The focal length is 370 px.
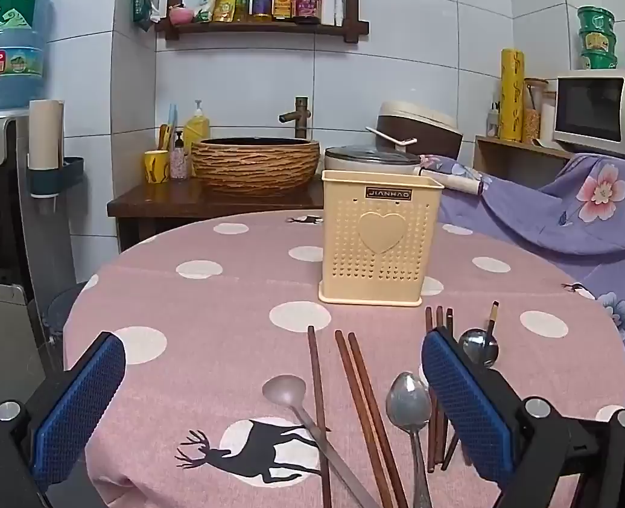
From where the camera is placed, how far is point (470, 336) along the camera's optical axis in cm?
35.4

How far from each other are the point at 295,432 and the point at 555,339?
0.330m

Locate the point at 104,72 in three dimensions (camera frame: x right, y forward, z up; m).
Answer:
(-0.559, 0.799, 0.490)

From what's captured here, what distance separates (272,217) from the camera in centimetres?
81.0

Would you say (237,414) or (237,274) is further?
(237,274)

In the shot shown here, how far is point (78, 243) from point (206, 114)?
65.2cm

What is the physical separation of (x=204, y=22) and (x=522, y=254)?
117.5cm

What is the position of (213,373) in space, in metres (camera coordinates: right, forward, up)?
(-0.089, 0.319, -0.111)

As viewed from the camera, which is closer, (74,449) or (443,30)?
(74,449)

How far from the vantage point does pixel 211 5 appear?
40.42 inches

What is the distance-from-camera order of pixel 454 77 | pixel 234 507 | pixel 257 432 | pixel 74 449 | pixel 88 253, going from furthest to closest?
1. pixel 454 77
2. pixel 88 253
3. pixel 257 432
4. pixel 234 507
5. pixel 74 449

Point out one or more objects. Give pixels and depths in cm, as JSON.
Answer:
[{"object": "wooden-handled spoon", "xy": [479, 347], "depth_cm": 33.9}, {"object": "steel spoon", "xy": [414, 442], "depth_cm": 25.2}, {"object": "round counter", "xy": [215, 303], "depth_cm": 44.0}, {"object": "cream utensil holder", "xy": [379, 237], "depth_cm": 42.7}, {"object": "pale long-handled spoon", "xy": [312, 430], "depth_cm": 26.3}]

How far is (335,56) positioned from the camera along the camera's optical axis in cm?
122.7

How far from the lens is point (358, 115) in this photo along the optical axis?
1.317 meters

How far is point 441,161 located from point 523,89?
0.531 meters

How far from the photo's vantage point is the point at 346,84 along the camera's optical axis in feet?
4.163

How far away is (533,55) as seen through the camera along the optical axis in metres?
1.152

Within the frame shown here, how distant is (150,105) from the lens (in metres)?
1.152
